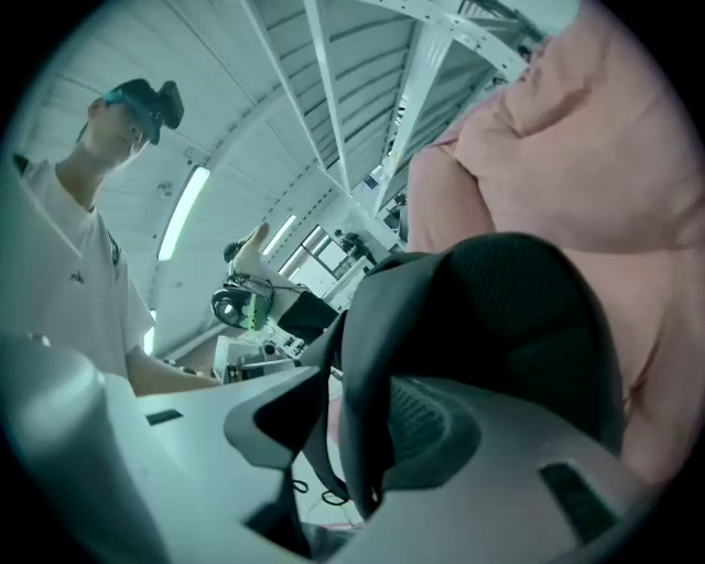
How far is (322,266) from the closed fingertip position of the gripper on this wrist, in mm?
5135

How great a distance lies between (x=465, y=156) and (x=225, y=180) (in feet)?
9.245

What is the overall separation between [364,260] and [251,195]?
246.6cm

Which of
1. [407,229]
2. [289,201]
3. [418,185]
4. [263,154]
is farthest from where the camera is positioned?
[289,201]

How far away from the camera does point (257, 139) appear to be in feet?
5.343

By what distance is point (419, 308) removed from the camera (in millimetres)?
87

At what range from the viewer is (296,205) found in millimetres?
3953

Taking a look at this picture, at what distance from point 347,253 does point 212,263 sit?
11.344 ft

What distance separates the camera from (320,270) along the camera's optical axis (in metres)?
5.150

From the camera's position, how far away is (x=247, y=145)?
1602mm

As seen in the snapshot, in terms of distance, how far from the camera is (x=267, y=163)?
214.6 centimetres

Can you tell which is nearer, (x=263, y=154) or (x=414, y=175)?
(x=414, y=175)

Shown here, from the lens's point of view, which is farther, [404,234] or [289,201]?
[289,201]

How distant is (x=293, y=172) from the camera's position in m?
2.829

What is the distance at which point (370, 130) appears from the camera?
1.019 m

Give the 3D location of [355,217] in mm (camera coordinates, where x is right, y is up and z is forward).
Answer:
(65, 1924, 4716)

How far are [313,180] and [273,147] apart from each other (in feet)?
5.059

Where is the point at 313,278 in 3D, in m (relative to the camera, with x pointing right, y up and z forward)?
(-1.270, 0.135, 5.210)

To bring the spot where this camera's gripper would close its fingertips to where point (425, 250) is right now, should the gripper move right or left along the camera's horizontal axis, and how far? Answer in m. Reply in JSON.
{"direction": "right", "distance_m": 0.137}

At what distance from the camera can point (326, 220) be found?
190.70 inches

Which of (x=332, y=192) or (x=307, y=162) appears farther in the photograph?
(x=332, y=192)

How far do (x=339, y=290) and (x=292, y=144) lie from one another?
256.2 centimetres

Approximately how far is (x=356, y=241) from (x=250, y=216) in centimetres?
284.1

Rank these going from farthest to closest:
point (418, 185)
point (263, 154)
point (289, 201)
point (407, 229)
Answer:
point (289, 201), point (263, 154), point (407, 229), point (418, 185)

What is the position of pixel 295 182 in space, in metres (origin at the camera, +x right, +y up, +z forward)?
(-1.237, 2.163, 3.156)

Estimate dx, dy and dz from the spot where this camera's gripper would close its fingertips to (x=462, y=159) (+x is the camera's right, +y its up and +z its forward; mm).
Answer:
(183, 253, 96)
